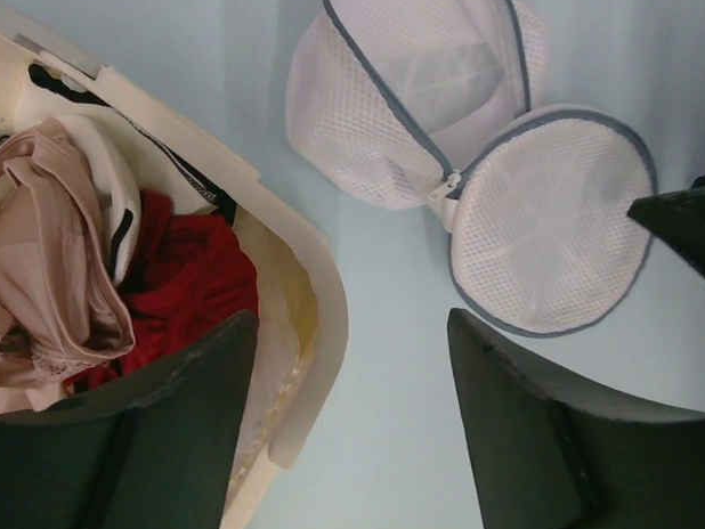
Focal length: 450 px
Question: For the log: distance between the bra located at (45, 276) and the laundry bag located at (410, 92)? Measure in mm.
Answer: approximately 259 millimetres

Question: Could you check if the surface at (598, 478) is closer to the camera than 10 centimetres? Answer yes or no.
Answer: yes

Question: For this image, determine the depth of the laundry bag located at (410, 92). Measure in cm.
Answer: approximately 31.9 centimetres

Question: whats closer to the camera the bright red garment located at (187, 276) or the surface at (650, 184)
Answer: the bright red garment located at (187, 276)

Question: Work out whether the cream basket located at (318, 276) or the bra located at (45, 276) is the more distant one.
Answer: the bra

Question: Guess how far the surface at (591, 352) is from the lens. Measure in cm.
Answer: approximately 33.1 centimetres

